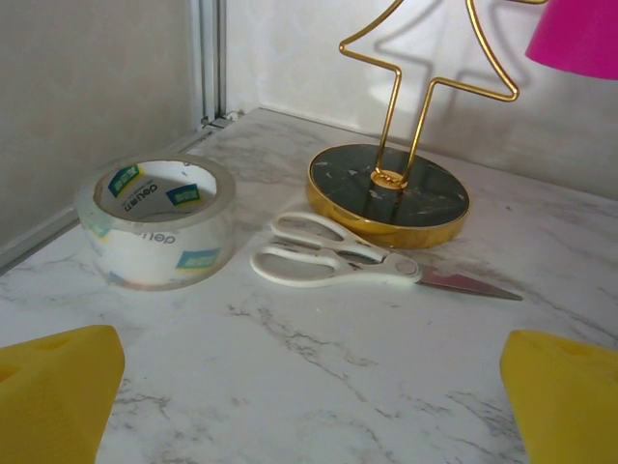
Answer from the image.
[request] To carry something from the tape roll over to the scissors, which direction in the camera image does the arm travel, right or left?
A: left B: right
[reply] B
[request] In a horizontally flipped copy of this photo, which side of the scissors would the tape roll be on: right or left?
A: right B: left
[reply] A
